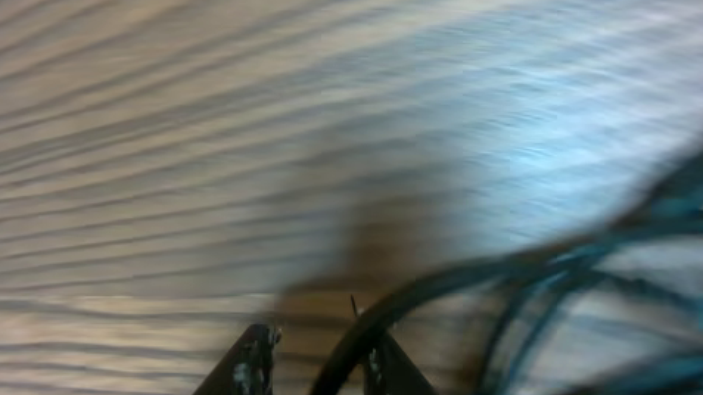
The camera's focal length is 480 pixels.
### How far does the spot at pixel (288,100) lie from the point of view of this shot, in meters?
Approx. 0.127 m

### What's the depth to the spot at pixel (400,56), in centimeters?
Approx. 12.3 cm

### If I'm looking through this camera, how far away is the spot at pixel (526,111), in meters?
Approx. 0.118 m

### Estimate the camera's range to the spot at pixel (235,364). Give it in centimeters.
Approx. 7.4 cm

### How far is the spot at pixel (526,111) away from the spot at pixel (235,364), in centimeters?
Approx. 8.8 cm

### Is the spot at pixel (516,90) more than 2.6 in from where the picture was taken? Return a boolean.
True

